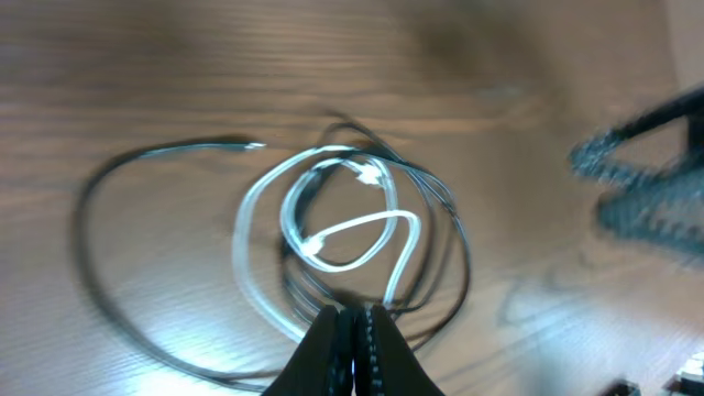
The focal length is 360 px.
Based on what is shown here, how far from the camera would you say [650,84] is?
2.022 ft

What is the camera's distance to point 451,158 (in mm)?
382

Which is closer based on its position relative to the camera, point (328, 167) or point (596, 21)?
point (328, 167)

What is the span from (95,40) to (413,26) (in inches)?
10.94

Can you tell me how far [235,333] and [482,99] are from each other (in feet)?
1.151

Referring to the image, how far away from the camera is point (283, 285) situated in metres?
0.287

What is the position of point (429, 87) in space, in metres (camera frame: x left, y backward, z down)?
(-0.078, -0.374, -0.116)

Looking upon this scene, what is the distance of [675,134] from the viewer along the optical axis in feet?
2.139

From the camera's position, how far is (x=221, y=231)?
0.268 m

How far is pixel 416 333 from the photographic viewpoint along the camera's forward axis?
34.7cm

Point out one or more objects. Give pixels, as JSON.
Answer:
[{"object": "black cable", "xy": [140, 153]}, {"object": "white cable", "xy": [363, 229]}]

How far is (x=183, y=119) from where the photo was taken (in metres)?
0.259

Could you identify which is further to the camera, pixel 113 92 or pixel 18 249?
pixel 113 92

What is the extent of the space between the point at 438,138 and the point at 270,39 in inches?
7.48

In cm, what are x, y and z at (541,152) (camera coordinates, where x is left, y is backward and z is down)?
(-24.1, -45.8, -6.0)

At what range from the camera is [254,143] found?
11.15 inches

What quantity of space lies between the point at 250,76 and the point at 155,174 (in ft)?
0.342

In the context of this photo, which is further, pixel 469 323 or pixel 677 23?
pixel 677 23
